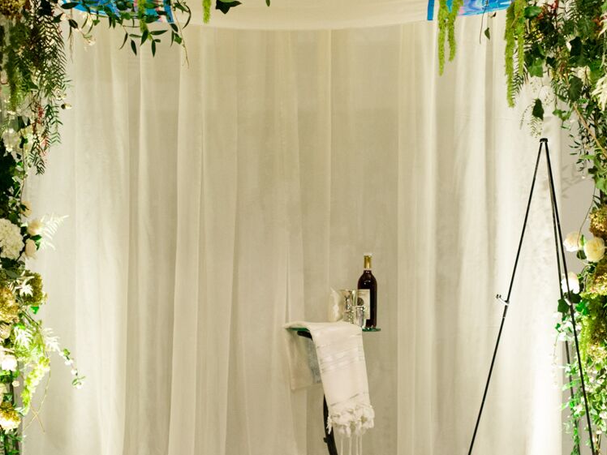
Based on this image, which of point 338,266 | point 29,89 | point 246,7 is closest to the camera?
point 29,89

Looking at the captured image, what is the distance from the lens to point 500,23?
601cm

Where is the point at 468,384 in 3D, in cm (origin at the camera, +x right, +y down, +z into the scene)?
(74, 71, 598)

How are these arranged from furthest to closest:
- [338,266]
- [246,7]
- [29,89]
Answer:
[338,266]
[246,7]
[29,89]

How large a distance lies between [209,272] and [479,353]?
1254 millimetres

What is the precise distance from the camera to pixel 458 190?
6012 millimetres

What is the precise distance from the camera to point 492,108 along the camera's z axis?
19.5 ft

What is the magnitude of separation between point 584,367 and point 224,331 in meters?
1.71

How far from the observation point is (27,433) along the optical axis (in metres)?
6.14

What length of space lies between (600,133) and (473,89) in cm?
156

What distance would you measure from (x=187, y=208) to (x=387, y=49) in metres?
1.22

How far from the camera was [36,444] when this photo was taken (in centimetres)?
614

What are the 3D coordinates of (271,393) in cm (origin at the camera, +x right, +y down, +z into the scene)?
(-14, 74, 596)

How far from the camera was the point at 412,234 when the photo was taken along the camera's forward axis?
5.97m

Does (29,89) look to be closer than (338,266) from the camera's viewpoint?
Yes

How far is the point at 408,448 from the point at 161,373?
115 centimetres

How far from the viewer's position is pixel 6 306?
4.46 metres

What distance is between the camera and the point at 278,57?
6.07 m

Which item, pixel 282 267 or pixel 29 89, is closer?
pixel 29 89

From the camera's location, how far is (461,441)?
601 cm

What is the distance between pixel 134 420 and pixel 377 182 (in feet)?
5.13

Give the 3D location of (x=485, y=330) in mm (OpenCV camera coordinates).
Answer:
(814, 460, 5962)
